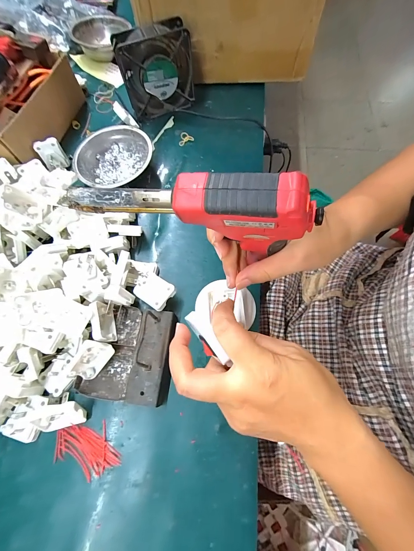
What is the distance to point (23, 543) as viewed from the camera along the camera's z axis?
0.827 feet

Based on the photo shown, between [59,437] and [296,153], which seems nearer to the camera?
[59,437]

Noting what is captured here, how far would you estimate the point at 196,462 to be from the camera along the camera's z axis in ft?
0.901

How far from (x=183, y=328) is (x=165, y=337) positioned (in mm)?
105

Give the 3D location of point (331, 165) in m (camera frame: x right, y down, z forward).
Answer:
(0.707, -0.628, 1.402)

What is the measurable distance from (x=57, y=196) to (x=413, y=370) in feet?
1.496

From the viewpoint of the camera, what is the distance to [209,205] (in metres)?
0.150

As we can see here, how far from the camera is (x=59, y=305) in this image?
0.290 meters

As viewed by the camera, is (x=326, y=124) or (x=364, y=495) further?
(x=326, y=124)

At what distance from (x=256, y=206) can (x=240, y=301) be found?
140 mm

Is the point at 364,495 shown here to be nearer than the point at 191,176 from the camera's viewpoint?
No

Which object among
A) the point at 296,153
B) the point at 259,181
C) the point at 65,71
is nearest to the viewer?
the point at 259,181

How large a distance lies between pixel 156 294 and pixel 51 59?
1.492 ft

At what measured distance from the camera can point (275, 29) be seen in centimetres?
41.8

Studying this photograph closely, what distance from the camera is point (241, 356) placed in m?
0.176

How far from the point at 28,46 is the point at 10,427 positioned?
1.791 feet

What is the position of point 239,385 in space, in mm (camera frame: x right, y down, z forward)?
(23, 78, 176)

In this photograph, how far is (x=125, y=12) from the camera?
2.120 feet

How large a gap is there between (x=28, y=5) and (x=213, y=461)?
92.3 cm

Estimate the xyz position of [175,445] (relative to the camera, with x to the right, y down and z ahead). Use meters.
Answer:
(-0.035, 0.194, 0.282)

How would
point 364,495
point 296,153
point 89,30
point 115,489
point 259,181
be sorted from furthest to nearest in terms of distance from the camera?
point 296,153
point 89,30
point 115,489
point 364,495
point 259,181

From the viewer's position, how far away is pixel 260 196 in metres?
0.143

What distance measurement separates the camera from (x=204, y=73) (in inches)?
19.24
